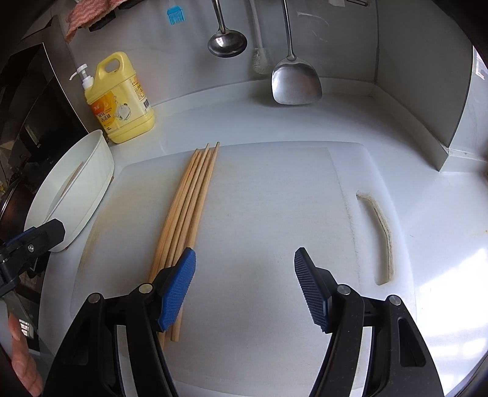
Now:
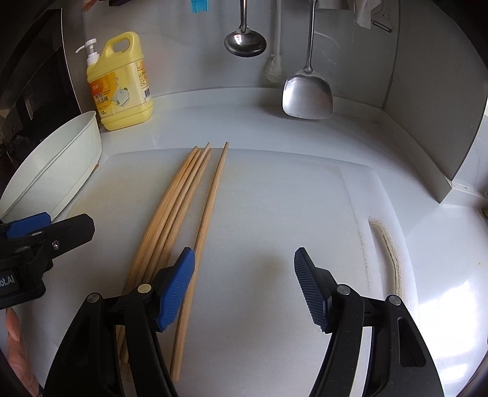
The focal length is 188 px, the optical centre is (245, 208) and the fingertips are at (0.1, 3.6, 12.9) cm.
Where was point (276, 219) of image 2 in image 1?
[270, 208]
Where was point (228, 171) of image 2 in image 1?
[225, 168]
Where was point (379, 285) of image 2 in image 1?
[368, 254]
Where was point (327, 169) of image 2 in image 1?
[316, 153]
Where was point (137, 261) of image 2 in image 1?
[156, 259]
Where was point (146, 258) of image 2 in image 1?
[163, 256]
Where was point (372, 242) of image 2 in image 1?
[360, 214]
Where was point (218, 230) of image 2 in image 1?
[219, 226]
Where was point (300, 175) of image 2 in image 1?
[291, 162]
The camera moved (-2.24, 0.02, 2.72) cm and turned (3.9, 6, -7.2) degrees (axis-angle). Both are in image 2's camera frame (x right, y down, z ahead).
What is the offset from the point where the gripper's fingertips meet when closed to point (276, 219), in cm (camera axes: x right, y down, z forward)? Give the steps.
In image 1: (270, 208)
Lens distortion: small
With the camera's turn undone = (270, 208) rotated by (-3.9, -6, 7.2) degrees = (249, 223)
Parallax in x = 249 - 276 = -27 px
Pixels from centre = 249 - 245 = 4 px
Depth = (focal length × move right - pixels from centre × move ahead) / parallax = (188 × (-2.24) - 4 × 2.72) / (-27) = (-421.12 - 10.88) / (-27) = -432 / (-27) = 16.0 cm
Right of the camera = (x - centre x) × depth / focal length = (276 - 245) × 16.0 / 188 = 2.6 cm
Down from the camera = (y - centre y) × depth / focal length = (219 - 208) × 16.0 / 188 = 0.9 cm
Offset = (right, down, depth) - fingertips = (2.6, 0.9, 16.0) - (0.1, 3.6, 12.9) = (2.5, -2.7, 3.1) cm
If I closed now, would that point be between the fingertips? no
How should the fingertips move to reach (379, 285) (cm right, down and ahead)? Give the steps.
In image 1: (368, 254)
Lens distortion: too large to triangulate
Depth ≈ 11.3 cm
Right of the camera ≈ 10.7 cm
Down from the camera ≈ 6.2 cm
Offset = (right, down, depth) - fingertips = (10.7, 6.2, 11.3) - (0.1, 3.6, 12.9) = (10.6, 2.6, -1.6) cm
If I closed now, would that point be between the fingertips? no
